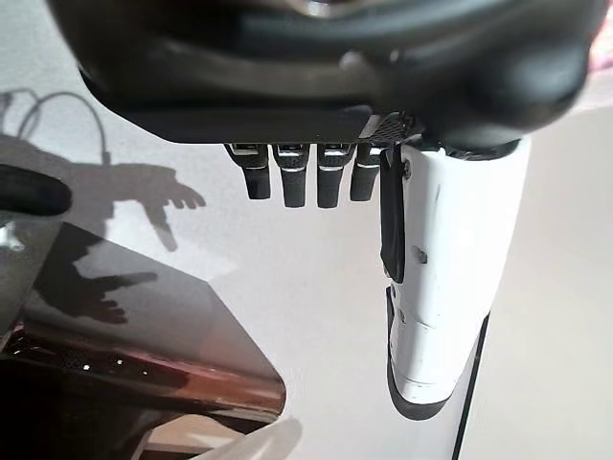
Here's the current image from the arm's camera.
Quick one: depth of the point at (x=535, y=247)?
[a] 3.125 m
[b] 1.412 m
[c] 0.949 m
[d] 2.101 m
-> b
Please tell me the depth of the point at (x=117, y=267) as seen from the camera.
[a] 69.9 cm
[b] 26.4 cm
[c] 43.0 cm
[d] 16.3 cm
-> c
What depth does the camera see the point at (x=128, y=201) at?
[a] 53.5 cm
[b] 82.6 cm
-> a
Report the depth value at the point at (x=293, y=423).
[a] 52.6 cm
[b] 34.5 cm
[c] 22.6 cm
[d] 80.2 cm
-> d
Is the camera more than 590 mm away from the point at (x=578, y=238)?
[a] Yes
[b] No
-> a
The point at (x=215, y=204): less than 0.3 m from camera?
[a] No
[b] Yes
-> a
